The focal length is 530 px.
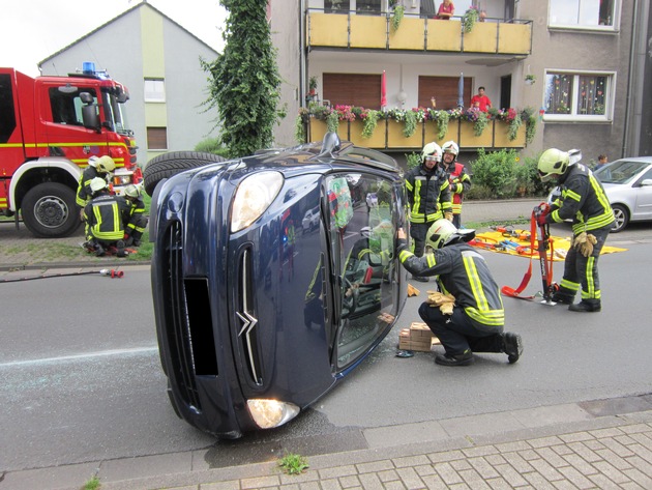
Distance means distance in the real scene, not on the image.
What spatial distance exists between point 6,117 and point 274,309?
384 inches

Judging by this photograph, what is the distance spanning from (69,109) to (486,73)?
14.1m

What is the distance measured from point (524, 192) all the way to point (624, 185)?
435 cm

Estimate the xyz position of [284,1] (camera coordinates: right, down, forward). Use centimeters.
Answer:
(-147, -852, 1842)

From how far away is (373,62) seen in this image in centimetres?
1798

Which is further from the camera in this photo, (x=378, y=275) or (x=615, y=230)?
(x=615, y=230)

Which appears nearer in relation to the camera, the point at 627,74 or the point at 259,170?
the point at 259,170

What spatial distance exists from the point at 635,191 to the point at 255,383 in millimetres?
10566

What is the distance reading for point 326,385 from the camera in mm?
3289

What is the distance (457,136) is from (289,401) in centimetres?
1469

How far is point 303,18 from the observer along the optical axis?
15680mm

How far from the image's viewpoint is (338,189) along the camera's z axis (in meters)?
3.50

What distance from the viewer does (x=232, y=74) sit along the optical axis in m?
9.41

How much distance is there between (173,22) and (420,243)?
27957 millimetres

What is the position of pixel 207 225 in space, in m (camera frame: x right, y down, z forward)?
(-0.60, -0.10, 2.68)

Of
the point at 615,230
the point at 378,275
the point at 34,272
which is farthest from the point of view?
the point at 615,230

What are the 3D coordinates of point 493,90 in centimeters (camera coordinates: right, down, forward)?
(600, -553, 1886)

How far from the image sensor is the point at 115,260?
27.3ft

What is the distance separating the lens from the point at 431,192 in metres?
6.96

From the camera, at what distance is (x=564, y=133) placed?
58.0 ft

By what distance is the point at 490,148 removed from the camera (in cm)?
1683

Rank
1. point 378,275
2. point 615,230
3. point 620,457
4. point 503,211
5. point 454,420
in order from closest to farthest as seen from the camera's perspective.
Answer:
point 620,457 < point 454,420 < point 378,275 < point 615,230 < point 503,211

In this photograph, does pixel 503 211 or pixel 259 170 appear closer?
pixel 259 170
